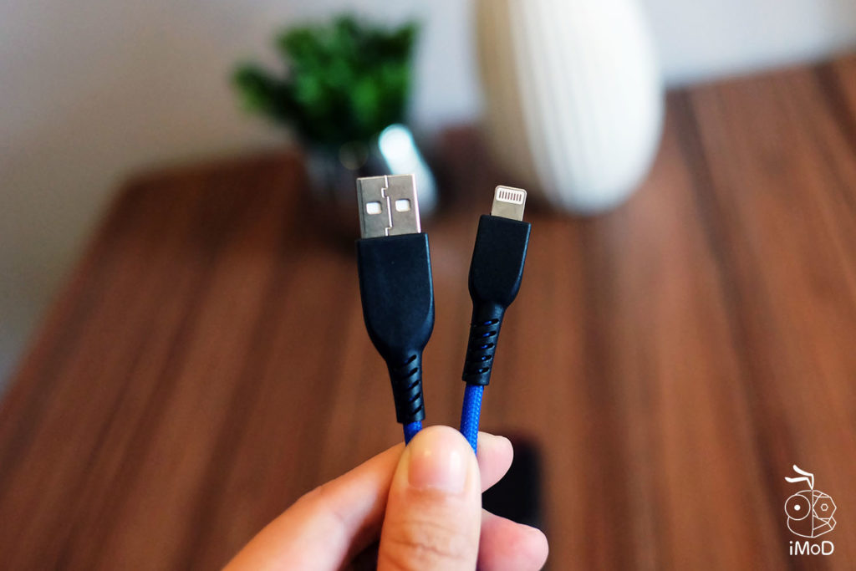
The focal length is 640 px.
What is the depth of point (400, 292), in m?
0.129
